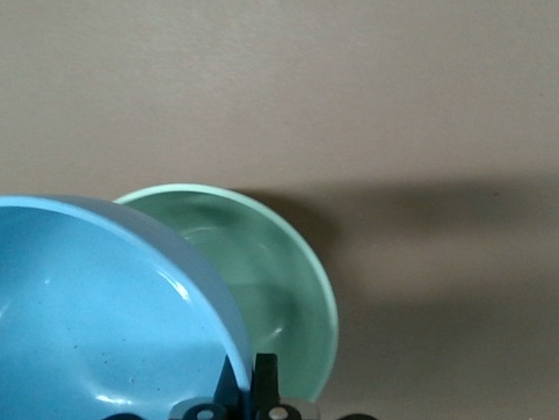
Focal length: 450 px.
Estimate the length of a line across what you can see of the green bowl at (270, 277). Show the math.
Actual span ≈ 10.6 cm
Opposite edges: (178, 183), (333, 365)
Apparent span = √((333 − 178)² + (365 − 183)²) = 239 px
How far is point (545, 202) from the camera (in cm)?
23.7
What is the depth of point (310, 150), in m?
0.244
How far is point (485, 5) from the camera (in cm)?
22.1
